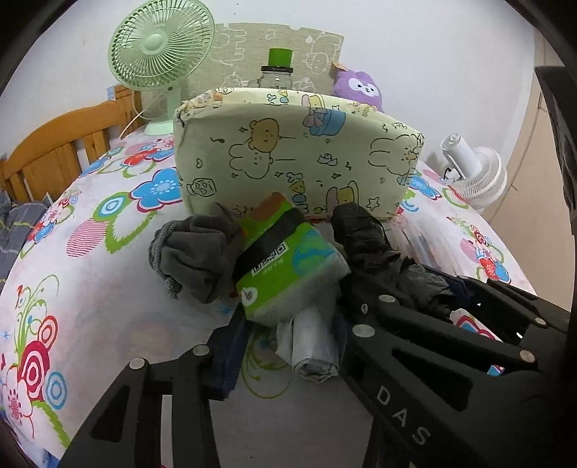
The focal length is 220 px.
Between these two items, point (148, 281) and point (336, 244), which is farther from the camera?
point (336, 244)

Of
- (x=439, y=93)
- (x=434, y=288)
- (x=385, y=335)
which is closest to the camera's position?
(x=385, y=335)

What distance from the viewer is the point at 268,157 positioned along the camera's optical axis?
0.141 m

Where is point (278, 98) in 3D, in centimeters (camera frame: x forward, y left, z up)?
(22.6, 1.6, 18.8)

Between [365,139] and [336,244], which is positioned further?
[336,244]

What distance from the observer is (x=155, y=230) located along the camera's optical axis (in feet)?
0.548

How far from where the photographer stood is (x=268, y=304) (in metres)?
0.099

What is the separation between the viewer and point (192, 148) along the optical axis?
122mm

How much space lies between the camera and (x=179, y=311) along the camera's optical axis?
0.121 meters

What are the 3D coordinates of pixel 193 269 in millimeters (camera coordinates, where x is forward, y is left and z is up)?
(102, 48, -9)

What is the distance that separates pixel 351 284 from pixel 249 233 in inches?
2.68

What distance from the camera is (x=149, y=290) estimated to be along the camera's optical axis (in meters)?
0.128

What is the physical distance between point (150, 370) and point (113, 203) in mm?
217

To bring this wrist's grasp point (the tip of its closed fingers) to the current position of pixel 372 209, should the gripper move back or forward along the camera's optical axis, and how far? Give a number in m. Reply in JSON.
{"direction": "forward", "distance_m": 0.060}

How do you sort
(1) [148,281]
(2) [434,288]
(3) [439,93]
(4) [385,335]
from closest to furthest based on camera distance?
1. (4) [385,335]
2. (2) [434,288]
3. (1) [148,281]
4. (3) [439,93]

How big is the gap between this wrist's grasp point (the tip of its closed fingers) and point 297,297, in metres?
0.035

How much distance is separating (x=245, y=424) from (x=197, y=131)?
166 mm

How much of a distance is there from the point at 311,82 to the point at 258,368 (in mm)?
664

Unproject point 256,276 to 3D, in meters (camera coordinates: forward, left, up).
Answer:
(0.111, 0.017, -0.013)

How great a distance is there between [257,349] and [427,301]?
0.092 m

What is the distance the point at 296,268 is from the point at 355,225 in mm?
51

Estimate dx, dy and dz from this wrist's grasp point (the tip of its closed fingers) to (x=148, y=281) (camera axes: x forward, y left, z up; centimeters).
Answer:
(0.1, 10.0, 1.4)

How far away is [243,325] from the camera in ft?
0.320

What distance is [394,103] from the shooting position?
0.544 metres

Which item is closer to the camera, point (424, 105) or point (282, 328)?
point (282, 328)

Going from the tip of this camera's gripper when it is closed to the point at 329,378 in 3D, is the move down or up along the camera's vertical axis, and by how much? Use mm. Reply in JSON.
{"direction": "down", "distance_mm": 34}

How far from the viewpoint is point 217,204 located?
123 millimetres
